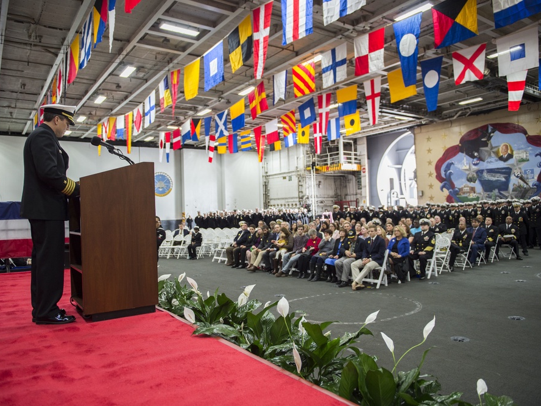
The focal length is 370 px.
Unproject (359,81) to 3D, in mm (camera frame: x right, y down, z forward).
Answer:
(3552, -4828, 15016)

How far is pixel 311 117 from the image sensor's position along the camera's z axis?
12.4 meters

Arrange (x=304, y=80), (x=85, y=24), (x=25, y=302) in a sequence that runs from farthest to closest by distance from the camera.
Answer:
(x=304, y=80), (x=85, y=24), (x=25, y=302)

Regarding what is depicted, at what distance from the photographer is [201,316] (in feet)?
8.99

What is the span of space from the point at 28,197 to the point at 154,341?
4.34 ft

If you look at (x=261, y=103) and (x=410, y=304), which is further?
(x=261, y=103)

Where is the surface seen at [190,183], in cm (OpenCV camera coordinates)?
(-553, -138, 2572)

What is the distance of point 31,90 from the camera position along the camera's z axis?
47.0 feet

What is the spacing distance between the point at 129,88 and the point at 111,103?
2.45 metres

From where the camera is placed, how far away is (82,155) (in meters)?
22.2

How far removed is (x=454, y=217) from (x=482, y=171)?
465 cm

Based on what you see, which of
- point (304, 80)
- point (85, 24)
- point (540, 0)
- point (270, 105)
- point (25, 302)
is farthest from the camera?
point (270, 105)

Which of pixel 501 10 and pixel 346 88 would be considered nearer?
pixel 501 10

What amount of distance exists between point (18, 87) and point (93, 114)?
181 inches

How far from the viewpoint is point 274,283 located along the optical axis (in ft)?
26.0

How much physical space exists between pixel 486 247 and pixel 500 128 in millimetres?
10579

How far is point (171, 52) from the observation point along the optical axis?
1144 centimetres

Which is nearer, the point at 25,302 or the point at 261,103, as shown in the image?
the point at 25,302

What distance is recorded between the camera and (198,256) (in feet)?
45.0

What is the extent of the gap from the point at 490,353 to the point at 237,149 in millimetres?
13411

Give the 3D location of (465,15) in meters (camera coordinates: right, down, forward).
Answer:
(3.05, -2.93, 5.94)

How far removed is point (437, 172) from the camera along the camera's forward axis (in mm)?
20403

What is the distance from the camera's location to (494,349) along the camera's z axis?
3675 mm
